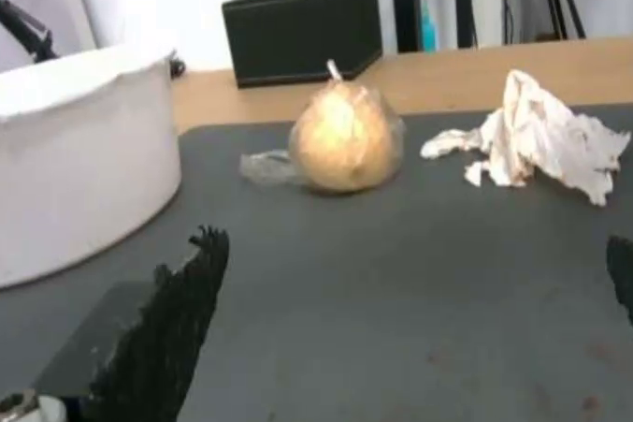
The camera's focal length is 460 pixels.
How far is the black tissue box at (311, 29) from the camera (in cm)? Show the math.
Physical span ≈ 22.7 cm
Endpoints: (227, 37), (380, 23)
Span in pixels = sqrt((380 - 227)^2 + (37 - 23)^2) = 154 px
Depth = focal length * physical span / span in pixels = 460 * 22.7 / 154 = 67.8 cm
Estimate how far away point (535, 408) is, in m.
0.190
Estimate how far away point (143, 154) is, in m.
0.358
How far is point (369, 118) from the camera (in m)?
0.348
